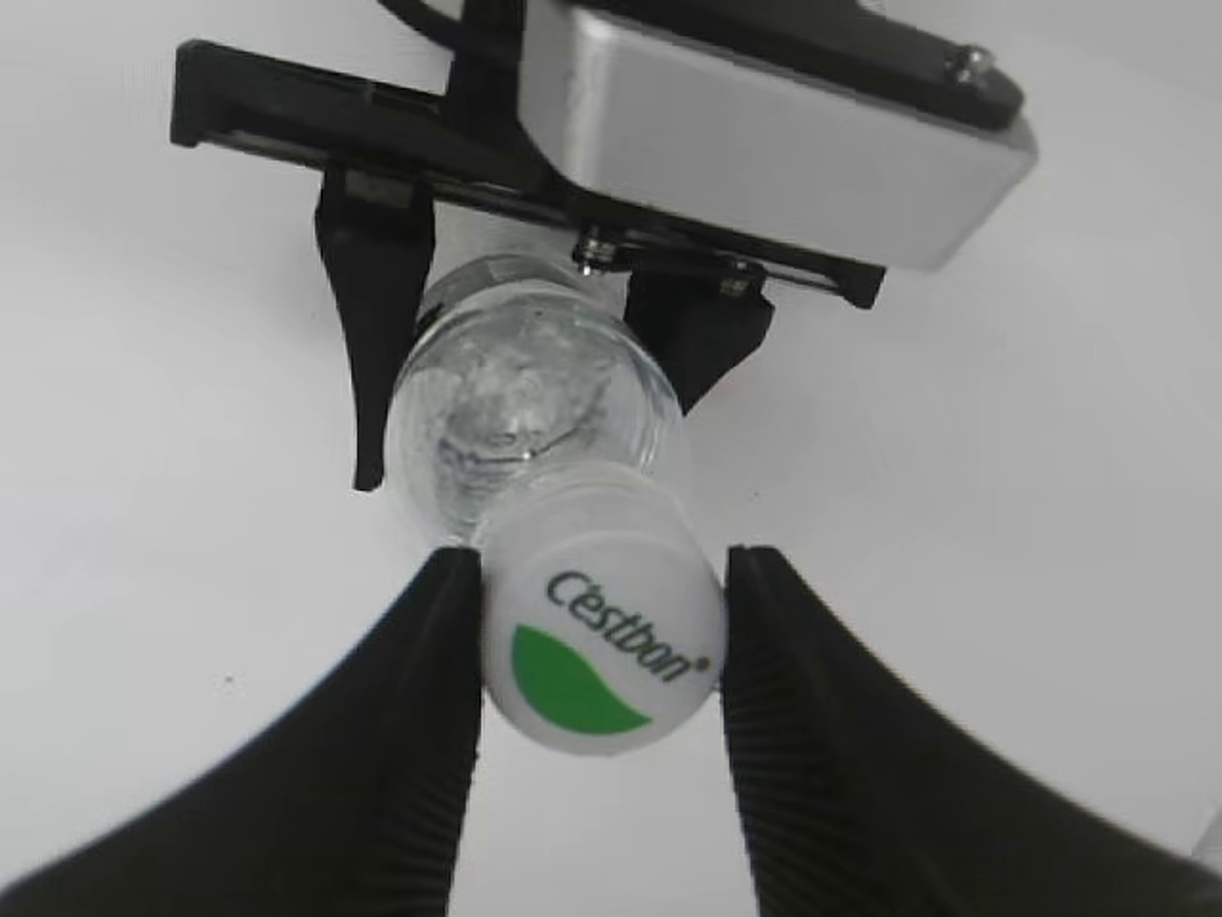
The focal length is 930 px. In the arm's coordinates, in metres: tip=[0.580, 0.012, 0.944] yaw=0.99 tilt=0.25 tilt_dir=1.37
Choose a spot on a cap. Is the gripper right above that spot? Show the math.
Cap: pixel (600, 646)
Spot straight below the gripper: (606, 619)
Error right in the picture: about -0.002 m
Error up in the picture: about -0.001 m
Picture right, in the arm's axes = (cos(yaw), sin(yaw)) = (cos(0.99), sin(0.99)) = (0.549, 0.836)
Picture up, in the arm's axes = (-sin(yaw), cos(yaw)) = (-0.836, 0.549)
Move = error right * picture right + error up * picture up = -0.002 * (0.549, 0.836) + (-0.001) * (-0.836, 0.549) = (0.000, -0.002) m
Goal = tip + move = (0.580, 0.012) + (0.000, -0.002) = (0.580, 0.010) m
Length of the move = sqrt(0.000^2 + (-0.002)^2) = 0.002 m
Lined up (within 0.02 m)? 0.002 < 0.02, so yes
